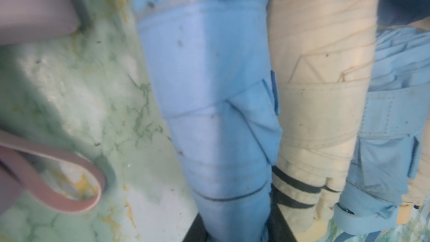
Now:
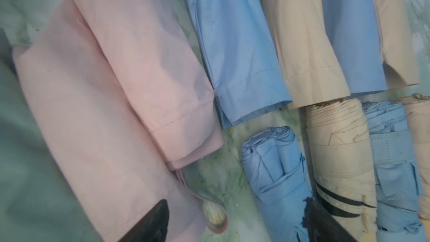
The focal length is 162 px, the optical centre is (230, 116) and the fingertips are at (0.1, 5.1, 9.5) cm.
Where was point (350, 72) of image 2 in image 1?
out of view
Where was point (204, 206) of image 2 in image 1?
[45, 162]
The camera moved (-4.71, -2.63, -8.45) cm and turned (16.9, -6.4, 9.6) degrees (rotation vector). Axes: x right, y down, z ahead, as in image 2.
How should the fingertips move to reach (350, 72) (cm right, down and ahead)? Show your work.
Same point in image 1: out of view, so can't triangulate
Estimated depth ≈ 17.3 cm
Right of the camera ≈ 12.7 cm
Down from the camera ≈ -4.4 cm
Offset = (right, down, depth) - fingertips = (12.7, -4.4, 17.3) - (0.1, 5.1, 9.5) = (12.6, -9.5, 7.8) cm
Between the fingers? no
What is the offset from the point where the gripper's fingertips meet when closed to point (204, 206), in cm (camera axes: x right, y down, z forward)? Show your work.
Same point in image 1: (45, 162)
Lens distortion: small
Corrected for the turn = (45, 162) rotated by (-16.9, 6.4, -9.6) degrees = (71, 243)
Parallax in x = 71 - 204 = -133 px
Pixels from centre = 71 - 230 = -159 px
Depth = (focal length · move right - pixels from centre · move ahead) / parallax = (162 · (-4.71) - (-159) · (-8.45)) / (-133) = (-763.02 - 1343.55) / (-133) = -2106.57 / (-133) = 15.8 cm
Right of the camera ≈ -2.6 cm
Down from the camera ≈ 8.2 cm
Offset = (right, down, depth) - fingertips = (-2.6, 8.2, 15.8) - (0.1, 5.1, 9.5) = (-2.7, 3.1, 6.3) cm
Between the fingers? no
